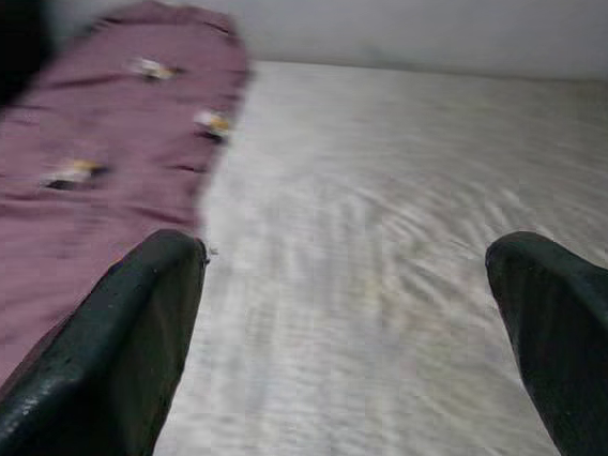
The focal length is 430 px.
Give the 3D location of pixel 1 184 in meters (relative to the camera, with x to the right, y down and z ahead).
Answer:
(-0.505, -0.073, 0.737)

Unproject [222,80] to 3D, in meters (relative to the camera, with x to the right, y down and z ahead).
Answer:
(-0.209, -0.377, 1.114)

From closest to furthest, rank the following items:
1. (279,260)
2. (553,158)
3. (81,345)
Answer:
(81,345)
(279,260)
(553,158)

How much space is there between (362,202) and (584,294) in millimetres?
717

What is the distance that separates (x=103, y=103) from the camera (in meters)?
0.978

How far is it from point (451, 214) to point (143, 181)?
0.532 m

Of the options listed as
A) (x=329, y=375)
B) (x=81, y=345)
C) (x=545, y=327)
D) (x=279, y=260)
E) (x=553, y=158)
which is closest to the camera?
(x=81, y=345)

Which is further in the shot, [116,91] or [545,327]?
[116,91]

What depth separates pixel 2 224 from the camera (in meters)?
0.657

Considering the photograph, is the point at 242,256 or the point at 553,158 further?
the point at 553,158

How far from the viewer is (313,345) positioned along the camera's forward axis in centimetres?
53.7

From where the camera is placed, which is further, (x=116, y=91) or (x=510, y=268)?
(x=116, y=91)

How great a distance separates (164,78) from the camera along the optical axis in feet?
3.624

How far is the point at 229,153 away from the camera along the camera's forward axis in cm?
89.8

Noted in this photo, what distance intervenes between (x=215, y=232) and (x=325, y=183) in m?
0.239

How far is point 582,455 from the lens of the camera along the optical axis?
0.071m

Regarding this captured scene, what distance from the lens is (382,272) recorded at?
64.3 cm

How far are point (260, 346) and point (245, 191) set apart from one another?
337mm

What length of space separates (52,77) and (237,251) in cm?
74.6

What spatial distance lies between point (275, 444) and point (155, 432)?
407 mm

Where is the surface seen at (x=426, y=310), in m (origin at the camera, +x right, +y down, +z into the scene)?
(0.166, 0.113, 0.589)

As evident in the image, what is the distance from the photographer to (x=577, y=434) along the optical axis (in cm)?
7.2

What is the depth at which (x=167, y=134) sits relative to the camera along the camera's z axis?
34.74 inches
